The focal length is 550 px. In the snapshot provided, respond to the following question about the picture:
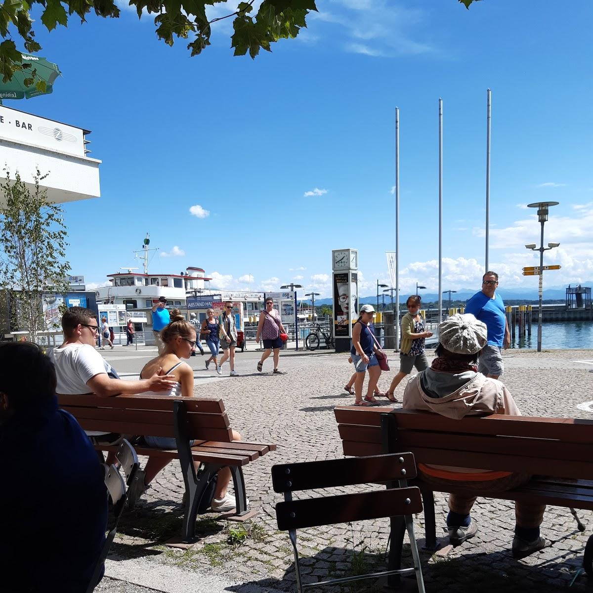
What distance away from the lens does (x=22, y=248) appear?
11.1 m

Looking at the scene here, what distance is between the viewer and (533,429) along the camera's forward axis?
2.61 m

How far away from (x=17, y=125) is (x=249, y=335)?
24133 millimetres

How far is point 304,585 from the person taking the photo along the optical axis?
240 centimetres

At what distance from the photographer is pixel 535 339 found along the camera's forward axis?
57.8 meters

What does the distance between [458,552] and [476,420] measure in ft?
3.57

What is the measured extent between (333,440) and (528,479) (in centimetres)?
339

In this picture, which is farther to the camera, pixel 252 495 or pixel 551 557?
pixel 252 495

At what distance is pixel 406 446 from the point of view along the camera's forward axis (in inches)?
117

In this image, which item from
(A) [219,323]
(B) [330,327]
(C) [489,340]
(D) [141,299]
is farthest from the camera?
(D) [141,299]

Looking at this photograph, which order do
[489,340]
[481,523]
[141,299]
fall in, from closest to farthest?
1. [481,523]
2. [489,340]
3. [141,299]

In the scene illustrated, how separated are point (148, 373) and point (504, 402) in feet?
8.75

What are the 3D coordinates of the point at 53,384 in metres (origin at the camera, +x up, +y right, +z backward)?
(-0.28, -0.79, -1.78)

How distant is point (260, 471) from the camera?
5137mm

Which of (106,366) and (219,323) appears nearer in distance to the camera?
(106,366)

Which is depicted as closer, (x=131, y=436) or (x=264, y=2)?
(x=264, y=2)

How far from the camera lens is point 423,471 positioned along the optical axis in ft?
9.96

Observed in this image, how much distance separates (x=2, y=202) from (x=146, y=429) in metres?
15.2

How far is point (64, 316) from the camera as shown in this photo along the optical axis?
4129 millimetres

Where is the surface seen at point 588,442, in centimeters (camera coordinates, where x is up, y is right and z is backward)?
(-67, 134, -251)

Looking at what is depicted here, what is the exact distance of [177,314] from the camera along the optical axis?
5547 mm

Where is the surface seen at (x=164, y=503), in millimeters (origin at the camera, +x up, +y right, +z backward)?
(-1667, -1063, -4398)

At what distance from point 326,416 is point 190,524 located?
414cm
